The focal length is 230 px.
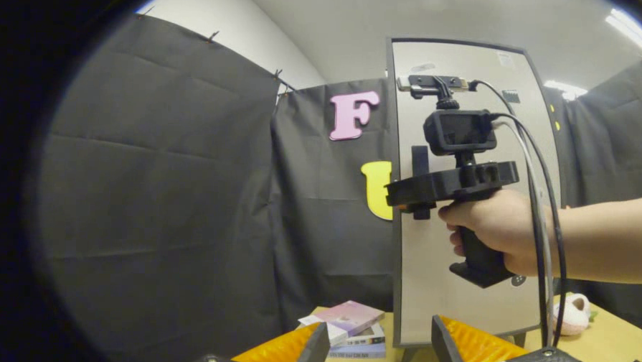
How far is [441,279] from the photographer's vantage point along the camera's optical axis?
0.353m

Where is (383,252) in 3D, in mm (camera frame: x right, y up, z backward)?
(289, -387, -1013)

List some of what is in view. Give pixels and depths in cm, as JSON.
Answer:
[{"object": "tall pale cabinet door", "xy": [432, 271], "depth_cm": 36.1}]

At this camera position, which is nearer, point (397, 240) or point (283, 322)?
point (397, 240)

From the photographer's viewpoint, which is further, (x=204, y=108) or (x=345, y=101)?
(x=345, y=101)

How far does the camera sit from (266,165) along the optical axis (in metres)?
1.321

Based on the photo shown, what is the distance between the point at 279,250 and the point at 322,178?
1.630ft

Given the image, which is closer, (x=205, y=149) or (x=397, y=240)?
(x=397, y=240)

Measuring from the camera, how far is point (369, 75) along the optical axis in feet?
9.295

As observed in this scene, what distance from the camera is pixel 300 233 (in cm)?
117.1

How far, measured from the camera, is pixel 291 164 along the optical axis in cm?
129.2

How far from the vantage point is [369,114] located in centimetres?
126.4

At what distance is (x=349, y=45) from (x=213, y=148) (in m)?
2.203

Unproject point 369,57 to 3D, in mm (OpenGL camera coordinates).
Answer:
(490, 1766, -2440)

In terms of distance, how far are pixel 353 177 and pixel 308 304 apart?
817 millimetres

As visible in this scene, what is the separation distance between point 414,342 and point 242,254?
2.954 ft

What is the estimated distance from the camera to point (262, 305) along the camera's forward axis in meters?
1.012

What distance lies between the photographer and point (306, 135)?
4.422 ft
